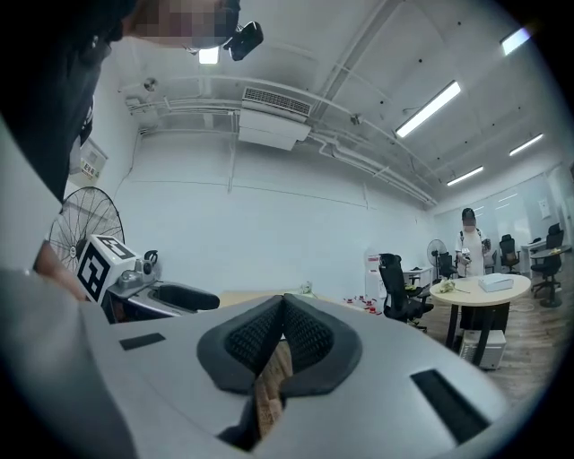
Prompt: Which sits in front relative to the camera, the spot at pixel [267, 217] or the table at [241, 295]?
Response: table at [241, 295]

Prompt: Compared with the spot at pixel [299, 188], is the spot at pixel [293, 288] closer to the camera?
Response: Yes.

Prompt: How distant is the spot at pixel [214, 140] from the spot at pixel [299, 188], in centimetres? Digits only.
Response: 160

